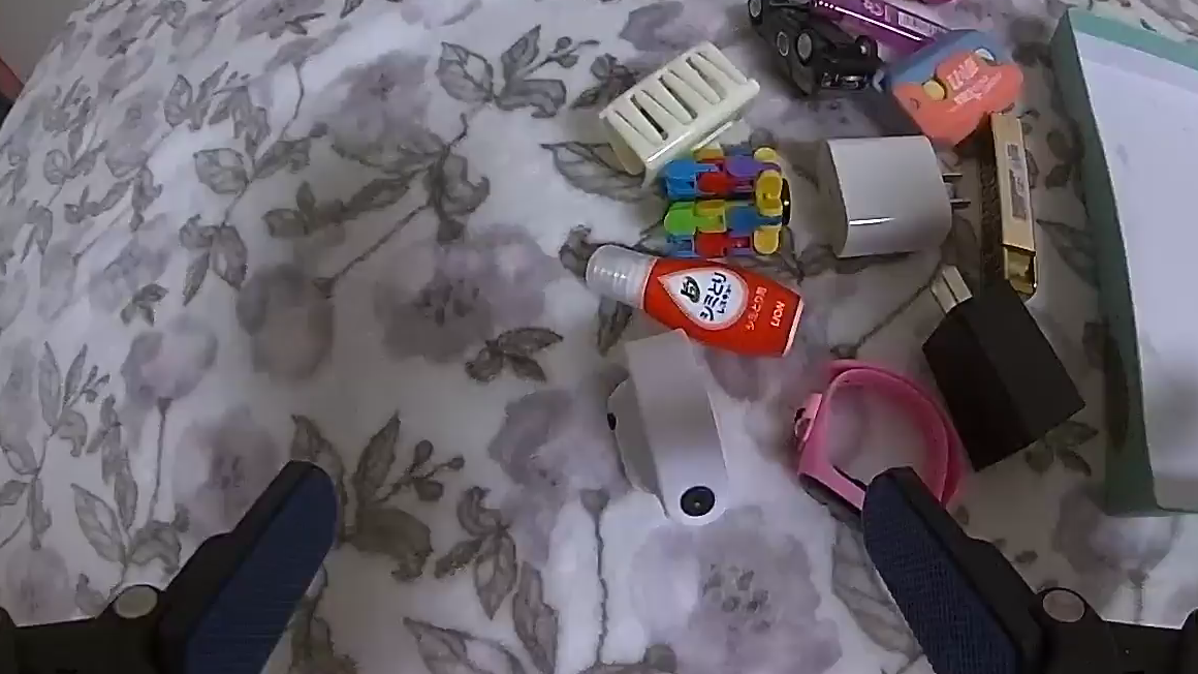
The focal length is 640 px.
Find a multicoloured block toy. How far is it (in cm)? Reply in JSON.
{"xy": [728, 203], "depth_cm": 20.6}
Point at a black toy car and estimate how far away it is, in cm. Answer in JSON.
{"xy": [815, 49], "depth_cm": 22.2}
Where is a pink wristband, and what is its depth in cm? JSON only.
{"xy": [941, 450], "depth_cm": 17.8}
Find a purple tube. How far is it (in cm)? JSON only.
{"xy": [860, 11], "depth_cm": 24.5}
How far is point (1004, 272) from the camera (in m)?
0.19
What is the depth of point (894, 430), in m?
0.19
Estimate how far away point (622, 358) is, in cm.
22.0
